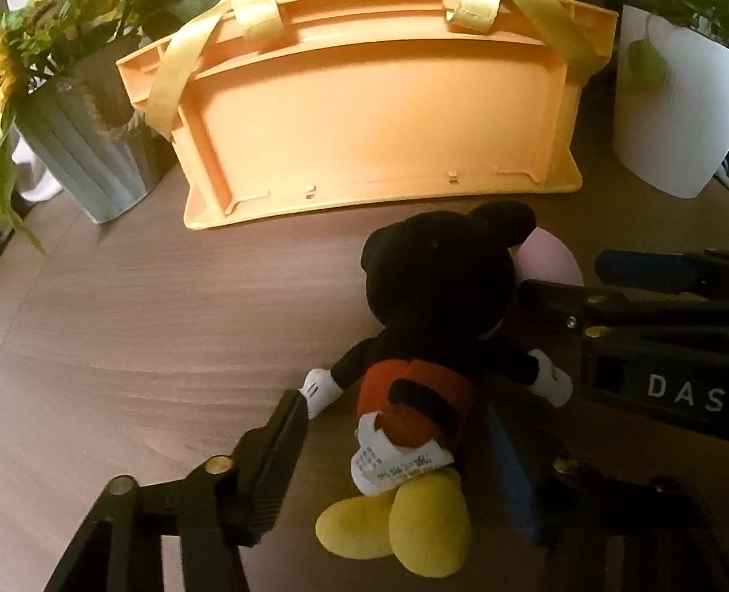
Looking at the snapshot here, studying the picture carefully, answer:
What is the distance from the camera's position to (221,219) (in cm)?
22.7

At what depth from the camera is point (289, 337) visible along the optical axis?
178mm

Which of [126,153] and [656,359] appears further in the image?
[126,153]

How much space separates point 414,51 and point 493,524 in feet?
0.727

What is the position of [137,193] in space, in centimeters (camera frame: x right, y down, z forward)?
(-23.0, -10.2, 29.5)

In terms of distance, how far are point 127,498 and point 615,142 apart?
40.7cm

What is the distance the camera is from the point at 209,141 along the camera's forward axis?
192mm

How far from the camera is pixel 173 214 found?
27.2cm

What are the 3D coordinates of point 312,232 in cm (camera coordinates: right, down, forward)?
(-3.3, -4.0, 22.2)

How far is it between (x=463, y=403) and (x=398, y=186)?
157 millimetres

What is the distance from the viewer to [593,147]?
0.271 metres

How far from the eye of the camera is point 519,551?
102mm

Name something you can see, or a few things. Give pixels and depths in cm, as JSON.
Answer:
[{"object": "orange basket", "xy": [379, 115], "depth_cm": 18.7}, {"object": "mouse plush", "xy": [431, 341], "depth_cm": 11.7}, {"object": "worktop", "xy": [135, 352], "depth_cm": 18.5}]

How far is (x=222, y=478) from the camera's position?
0.231ft

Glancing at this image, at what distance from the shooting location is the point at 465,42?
146 millimetres

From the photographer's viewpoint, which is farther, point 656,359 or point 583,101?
point 583,101

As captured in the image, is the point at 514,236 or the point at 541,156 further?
the point at 541,156

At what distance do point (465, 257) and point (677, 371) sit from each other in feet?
0.286
